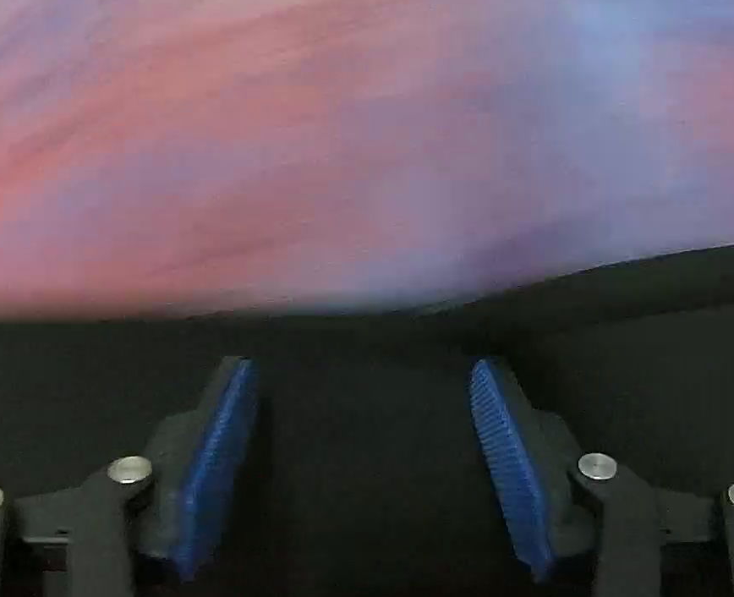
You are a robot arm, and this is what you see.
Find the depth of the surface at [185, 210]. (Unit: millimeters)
The surface at [185, 210] sits about 155 mm away.
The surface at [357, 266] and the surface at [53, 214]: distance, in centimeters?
My estimate is 12.5 cm.
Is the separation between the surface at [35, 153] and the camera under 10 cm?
no
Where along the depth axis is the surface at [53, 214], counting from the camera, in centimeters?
Roughly 17.2 cm from the viewpoint.
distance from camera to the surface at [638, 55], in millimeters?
Somewhere near 133 mm.
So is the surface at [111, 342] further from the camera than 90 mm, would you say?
yes
